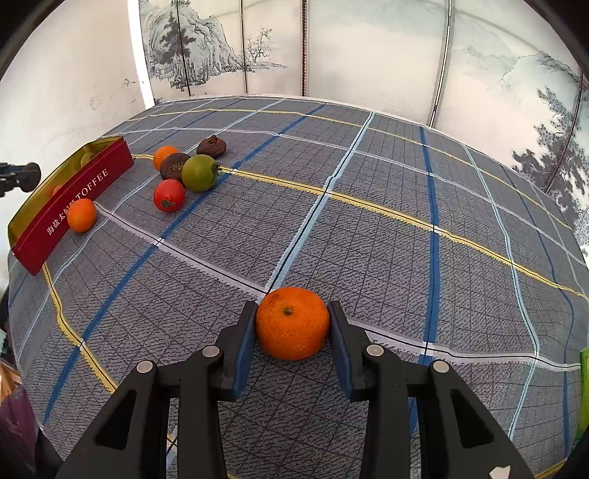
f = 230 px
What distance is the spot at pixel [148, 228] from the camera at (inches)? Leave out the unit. 6.9
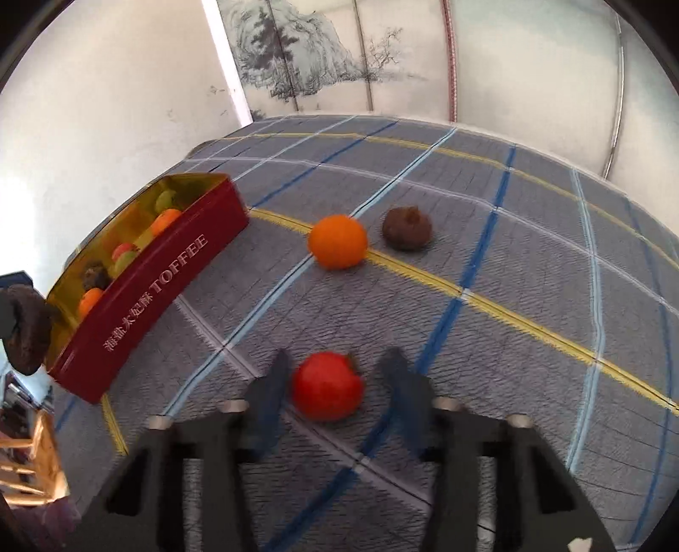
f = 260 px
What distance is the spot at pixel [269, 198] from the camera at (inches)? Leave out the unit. 10.2
